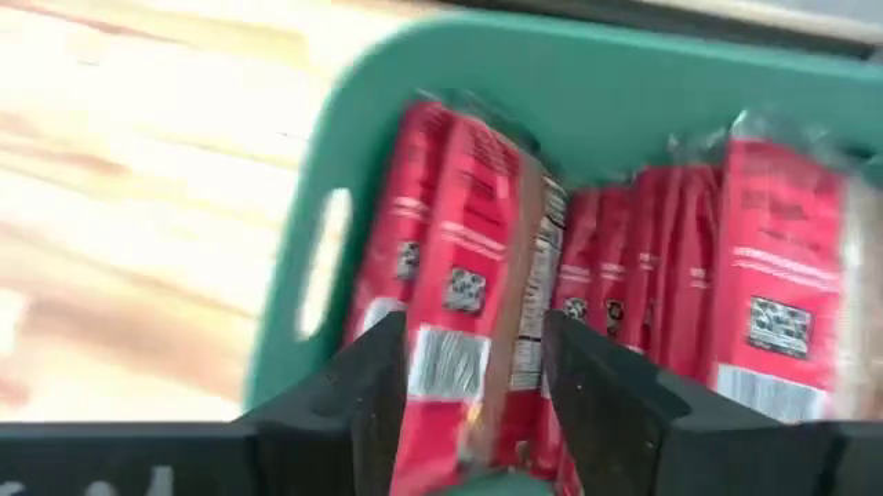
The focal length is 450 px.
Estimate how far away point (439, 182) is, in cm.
19.1
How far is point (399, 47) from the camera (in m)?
0.173
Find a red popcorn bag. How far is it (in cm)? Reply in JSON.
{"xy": [388, 273], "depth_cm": 18.6}
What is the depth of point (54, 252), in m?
0.302
